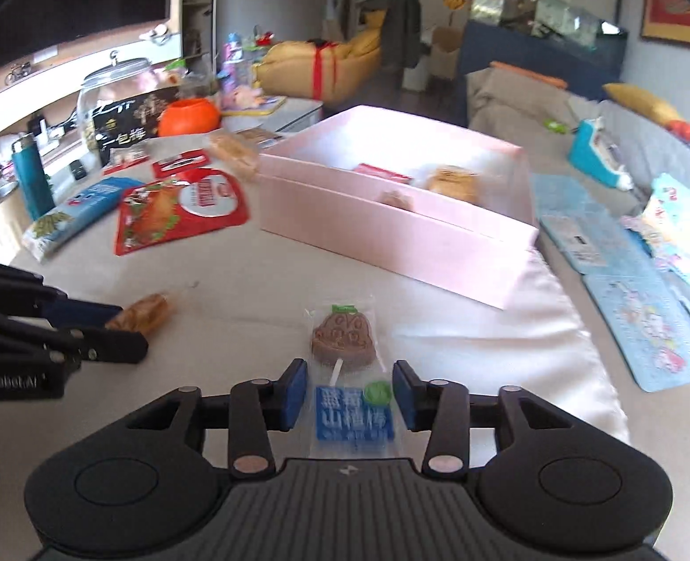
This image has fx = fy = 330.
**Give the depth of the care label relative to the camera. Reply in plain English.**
The camera can't see the care label from here.

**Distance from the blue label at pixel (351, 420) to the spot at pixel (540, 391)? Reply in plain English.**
My estimate is 11.4 centimetres.

